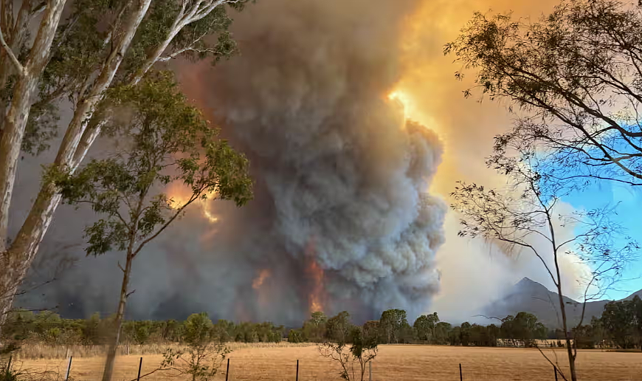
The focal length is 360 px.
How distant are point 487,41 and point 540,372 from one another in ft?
98.4

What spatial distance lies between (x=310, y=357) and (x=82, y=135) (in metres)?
40.1

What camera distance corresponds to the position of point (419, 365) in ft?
113

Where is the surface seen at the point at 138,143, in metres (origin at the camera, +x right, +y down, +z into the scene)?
(-4.92, -1.26, 9.83)

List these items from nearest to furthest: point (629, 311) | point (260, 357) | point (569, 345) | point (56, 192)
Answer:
point (569, 345)
point (56, 192)
point (260, 357)
point (629, 311)

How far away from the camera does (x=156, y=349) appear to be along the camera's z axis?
44.2 m

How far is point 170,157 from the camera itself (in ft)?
33.9

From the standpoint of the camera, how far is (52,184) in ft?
38.3

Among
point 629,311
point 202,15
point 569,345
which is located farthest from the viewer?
point 629,311

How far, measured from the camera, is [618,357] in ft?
155

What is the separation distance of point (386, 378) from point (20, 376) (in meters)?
18.9

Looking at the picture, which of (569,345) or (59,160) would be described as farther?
(59,160)

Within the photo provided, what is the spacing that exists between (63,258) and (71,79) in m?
10.1

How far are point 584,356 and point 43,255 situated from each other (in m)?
63.3

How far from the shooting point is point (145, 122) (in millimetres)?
9984

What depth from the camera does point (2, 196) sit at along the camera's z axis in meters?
11.7

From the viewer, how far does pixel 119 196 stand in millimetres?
9492

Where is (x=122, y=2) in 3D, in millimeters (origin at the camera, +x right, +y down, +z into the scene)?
(-9062, -8589, 16688)

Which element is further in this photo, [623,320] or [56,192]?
[623,320]

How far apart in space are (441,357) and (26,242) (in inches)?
1838

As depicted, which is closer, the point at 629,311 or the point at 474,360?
the point at 474,360

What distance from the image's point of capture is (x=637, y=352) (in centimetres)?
5912

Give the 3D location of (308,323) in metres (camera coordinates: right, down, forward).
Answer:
(-2.18, 23.69, 65.25)
